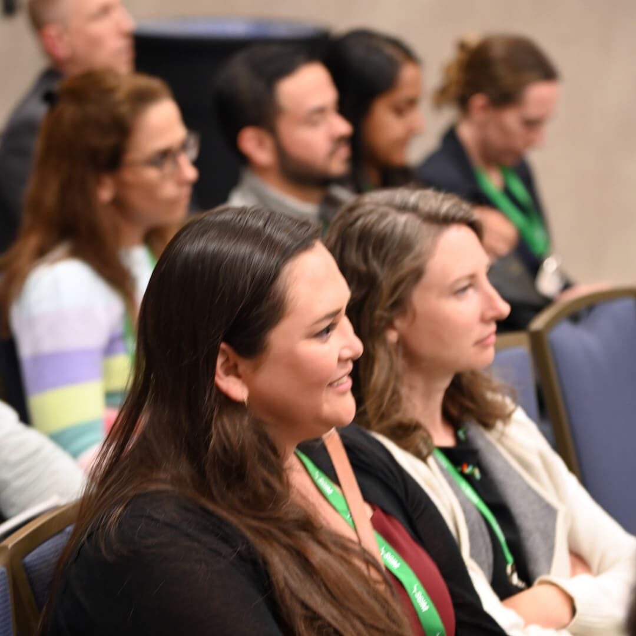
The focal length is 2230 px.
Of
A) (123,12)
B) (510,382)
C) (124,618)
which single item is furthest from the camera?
(123,12)

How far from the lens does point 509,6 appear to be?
10.1m

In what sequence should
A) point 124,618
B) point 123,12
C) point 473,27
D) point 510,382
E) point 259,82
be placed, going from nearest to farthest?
point 124,618 → point 510,382 → point 259,82 → point 123,12 → point 473,27

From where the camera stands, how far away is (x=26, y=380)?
4660 mm

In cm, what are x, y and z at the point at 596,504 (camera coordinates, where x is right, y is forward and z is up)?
(50, 400, -33)

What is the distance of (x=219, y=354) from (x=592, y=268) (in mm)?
8196

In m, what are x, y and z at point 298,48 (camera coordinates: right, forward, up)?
(-0.06, 6.52, 0.79)

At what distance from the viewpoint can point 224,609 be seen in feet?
7.73

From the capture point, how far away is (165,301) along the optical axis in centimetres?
260

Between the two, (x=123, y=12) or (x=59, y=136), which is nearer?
(x=59, y=136)

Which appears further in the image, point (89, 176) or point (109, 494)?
point (89, 176)

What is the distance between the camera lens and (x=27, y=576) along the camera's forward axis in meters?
2.77

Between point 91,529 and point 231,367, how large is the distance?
0.97ft

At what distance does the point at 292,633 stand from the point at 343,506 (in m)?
0.40

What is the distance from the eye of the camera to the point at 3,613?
2.66 metres

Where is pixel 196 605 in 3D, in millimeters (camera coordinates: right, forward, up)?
(-127, 2344, -301)

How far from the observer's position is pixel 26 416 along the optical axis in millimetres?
4809

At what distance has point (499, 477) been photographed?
3.74m

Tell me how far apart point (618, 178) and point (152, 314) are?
26.7ft

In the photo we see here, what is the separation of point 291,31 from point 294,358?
5.33m

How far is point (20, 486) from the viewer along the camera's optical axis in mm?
3648

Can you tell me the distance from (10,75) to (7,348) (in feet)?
15.3

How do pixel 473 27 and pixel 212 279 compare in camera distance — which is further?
pixel 473 27
